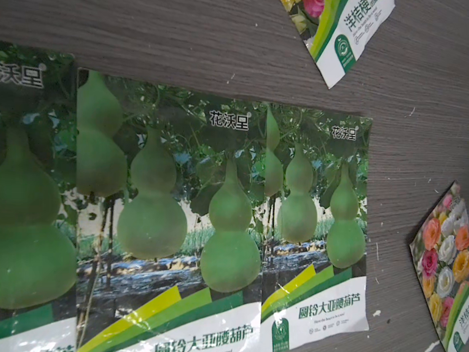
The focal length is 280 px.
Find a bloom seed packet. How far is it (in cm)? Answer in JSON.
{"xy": [443, 247], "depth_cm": 31.7}
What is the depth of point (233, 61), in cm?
18.6
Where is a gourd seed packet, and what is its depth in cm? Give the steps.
Pixel: (316, 159)
Edge pixels: (314, 340), (318, 110)
Apparent size = √((318 - 314)² + (340 - 110)²) = 230 px
Real size ≈ 17.4 cm
Depth = focal length · real size / apparent size = 280 · 17.4 / 230 = 21.2 cm
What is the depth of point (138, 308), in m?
0.164
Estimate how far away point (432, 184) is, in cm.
30.0
